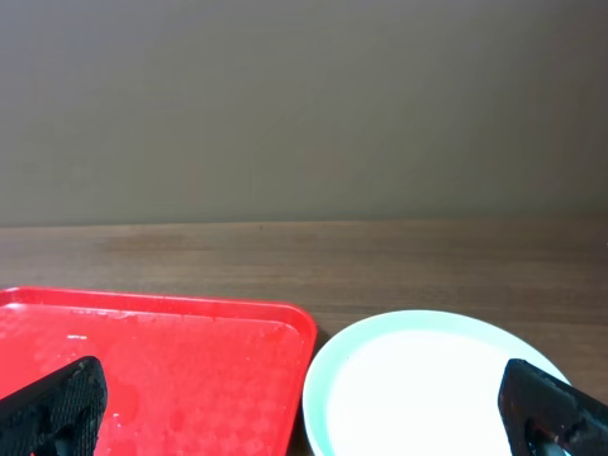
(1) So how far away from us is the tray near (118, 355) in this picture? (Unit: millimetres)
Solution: 385 millimetres
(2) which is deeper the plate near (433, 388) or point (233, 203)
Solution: point (233, 203)
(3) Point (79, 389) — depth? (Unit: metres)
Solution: 0.084 metres
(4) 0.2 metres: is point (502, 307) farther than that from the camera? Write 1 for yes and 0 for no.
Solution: 1
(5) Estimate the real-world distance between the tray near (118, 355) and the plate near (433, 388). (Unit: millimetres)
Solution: 284 millimetres
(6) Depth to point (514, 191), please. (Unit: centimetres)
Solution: 60.8 centimetres
